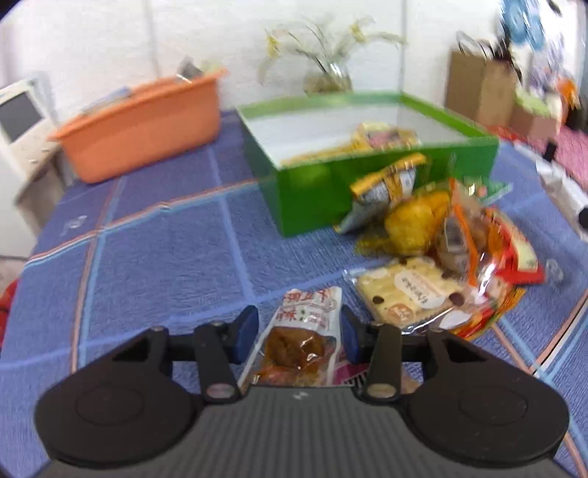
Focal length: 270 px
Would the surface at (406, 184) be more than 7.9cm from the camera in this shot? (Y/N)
Y
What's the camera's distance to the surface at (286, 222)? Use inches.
8.8in
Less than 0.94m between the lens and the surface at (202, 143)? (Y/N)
Y
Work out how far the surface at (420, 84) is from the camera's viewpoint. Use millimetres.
702mm
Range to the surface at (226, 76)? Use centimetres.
52.8cm
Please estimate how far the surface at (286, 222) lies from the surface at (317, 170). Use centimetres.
5.1cm
